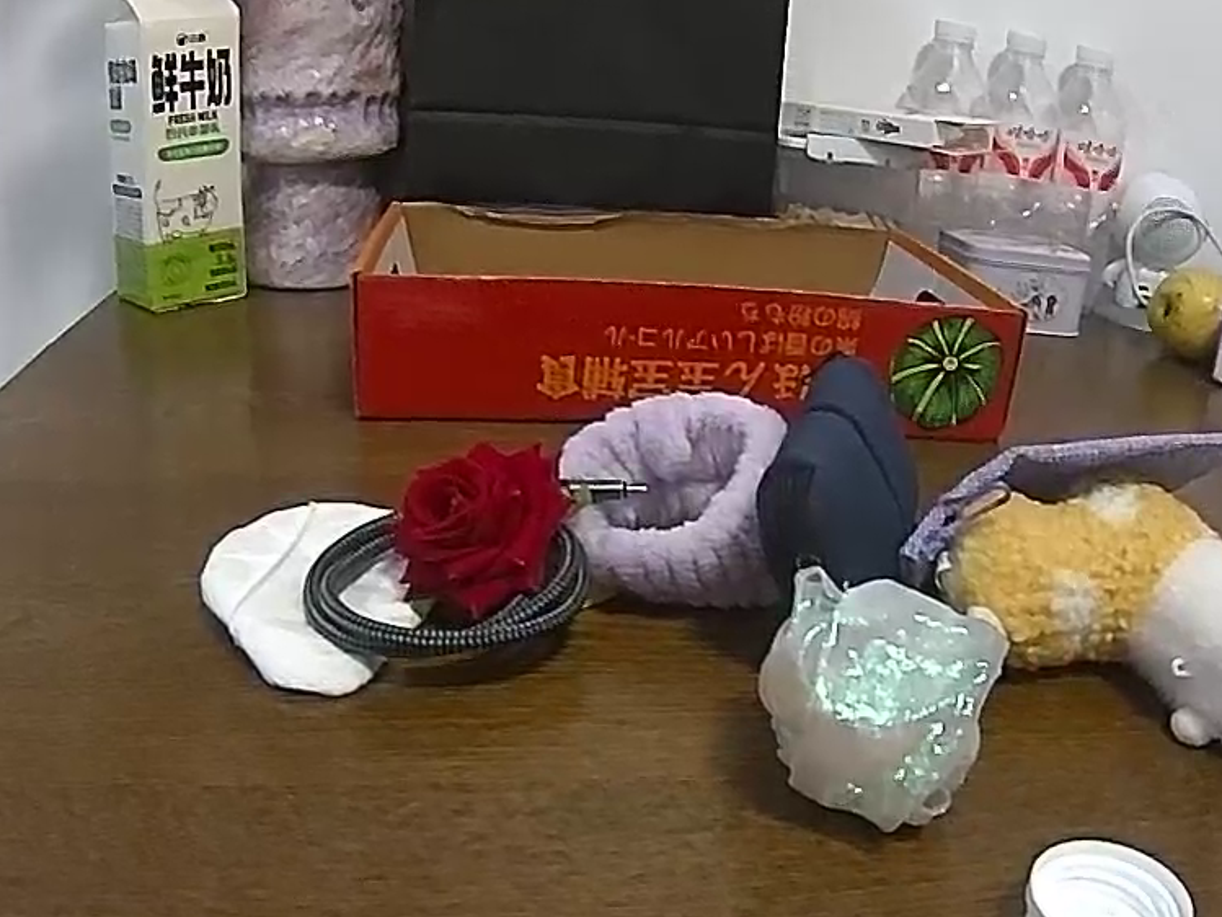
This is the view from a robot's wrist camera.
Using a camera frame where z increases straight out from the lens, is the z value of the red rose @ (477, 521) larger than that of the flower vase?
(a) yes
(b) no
b
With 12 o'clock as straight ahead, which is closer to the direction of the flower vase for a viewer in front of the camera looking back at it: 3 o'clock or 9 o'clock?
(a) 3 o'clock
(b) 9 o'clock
a
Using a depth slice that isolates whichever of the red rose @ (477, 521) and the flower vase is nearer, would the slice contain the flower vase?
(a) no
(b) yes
a
